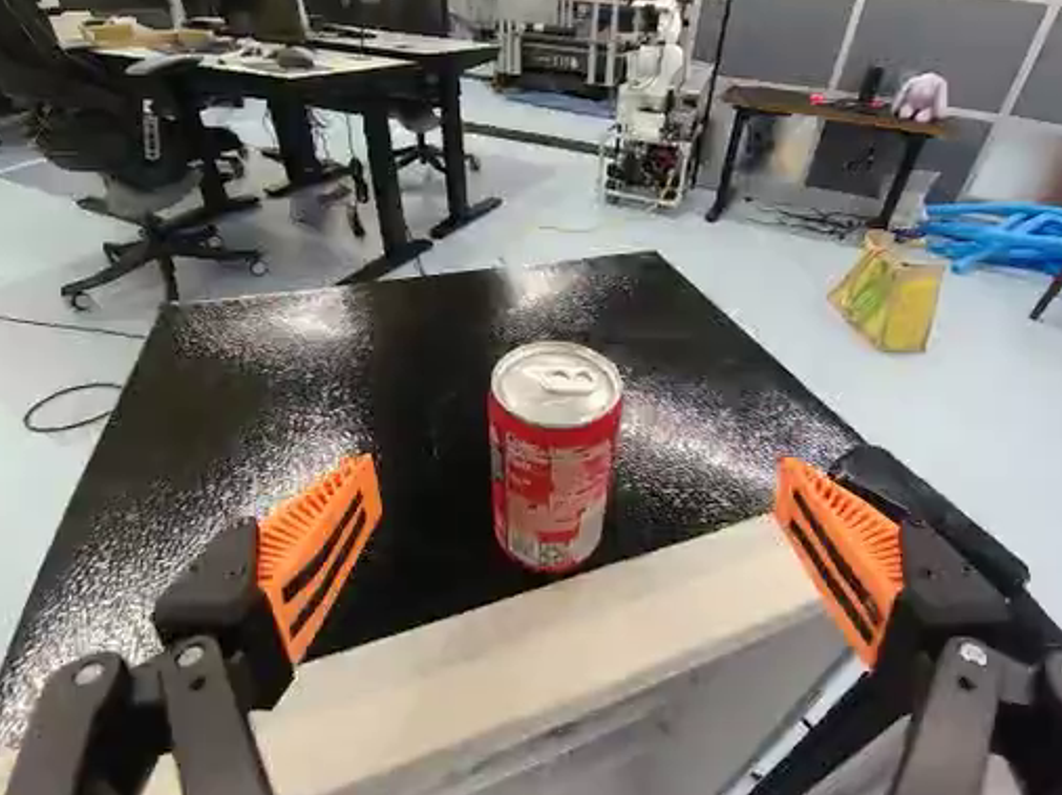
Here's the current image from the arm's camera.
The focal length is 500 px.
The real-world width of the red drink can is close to 2.1 inches.
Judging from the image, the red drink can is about 4.5 inches long.
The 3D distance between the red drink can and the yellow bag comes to 81.8 inches.
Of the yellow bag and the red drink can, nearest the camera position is the red drink can.
